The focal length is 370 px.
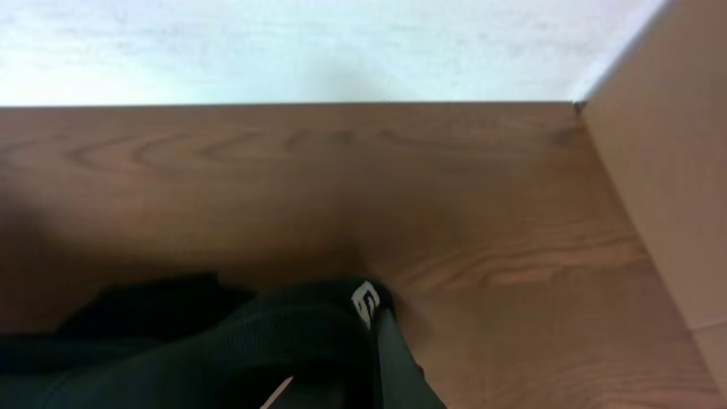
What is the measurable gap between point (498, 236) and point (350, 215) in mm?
228

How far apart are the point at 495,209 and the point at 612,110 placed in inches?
11.15

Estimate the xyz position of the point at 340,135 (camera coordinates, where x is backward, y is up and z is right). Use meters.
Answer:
(-0.632, 0.115, -0.034)

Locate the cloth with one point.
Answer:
(251, 342)

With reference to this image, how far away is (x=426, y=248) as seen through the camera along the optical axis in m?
0.543

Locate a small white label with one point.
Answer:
(364, 301)

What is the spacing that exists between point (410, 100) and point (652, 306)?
19.52 inches

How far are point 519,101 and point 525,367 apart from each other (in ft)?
1.576

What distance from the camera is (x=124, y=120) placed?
2.005ft

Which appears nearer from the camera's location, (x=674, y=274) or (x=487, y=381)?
(x=487, y=381)

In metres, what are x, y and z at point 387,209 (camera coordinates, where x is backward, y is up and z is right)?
(-0.571, -0.010, 0.043)

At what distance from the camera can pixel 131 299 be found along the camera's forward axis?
0.465 meters

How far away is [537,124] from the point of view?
2.238ft

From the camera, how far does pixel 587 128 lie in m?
0.687

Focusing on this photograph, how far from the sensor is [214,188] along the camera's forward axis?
22.22 inches

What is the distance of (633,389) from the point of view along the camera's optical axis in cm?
46.9

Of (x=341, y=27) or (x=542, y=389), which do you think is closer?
(x=542, y=389)

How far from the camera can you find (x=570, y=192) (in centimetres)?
61.3

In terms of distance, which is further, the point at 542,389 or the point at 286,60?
the point at 286,60
